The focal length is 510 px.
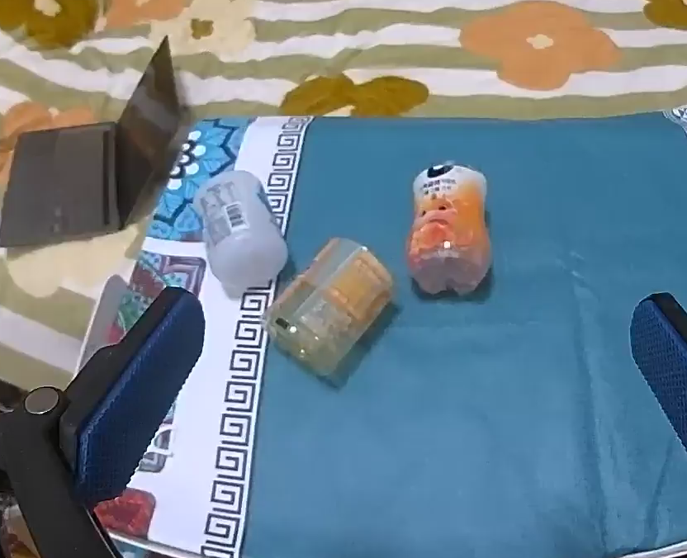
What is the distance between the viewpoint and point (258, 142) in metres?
0.487

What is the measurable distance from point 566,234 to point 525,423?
0.536ft

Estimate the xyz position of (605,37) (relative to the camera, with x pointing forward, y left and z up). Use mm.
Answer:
(783, -489, 436)

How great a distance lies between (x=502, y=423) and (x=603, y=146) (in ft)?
0.940

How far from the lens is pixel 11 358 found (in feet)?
2.312

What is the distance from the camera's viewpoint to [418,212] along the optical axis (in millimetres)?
364

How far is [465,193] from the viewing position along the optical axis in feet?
1.172

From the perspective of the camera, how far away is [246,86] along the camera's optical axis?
0.838m

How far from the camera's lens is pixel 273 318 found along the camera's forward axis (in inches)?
12.72

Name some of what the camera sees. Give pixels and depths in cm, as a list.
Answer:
- open laptop [93, 170]: 78.0 cm
- orange cup [448, 234]: 33.7 cm
- flowered striped blanket [390, 13]: 88.3 cm
- white cup [242, 231]: 35.8 cm
- yellow cup [331, 306]: 32.4 cm
- teal cloth [507, 385]: 33.5 cm

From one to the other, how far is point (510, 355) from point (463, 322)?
0.042 meters

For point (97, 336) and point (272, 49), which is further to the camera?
point (272, 49)

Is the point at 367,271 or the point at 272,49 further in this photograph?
the point at 272,49

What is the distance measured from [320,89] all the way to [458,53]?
9.94 inches

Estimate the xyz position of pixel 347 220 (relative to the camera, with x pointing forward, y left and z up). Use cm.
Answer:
(42.6, -0.3, 4.9)

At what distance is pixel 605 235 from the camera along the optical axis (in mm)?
381

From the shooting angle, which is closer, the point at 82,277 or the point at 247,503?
the point at 247,503

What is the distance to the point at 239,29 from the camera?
0.937 m
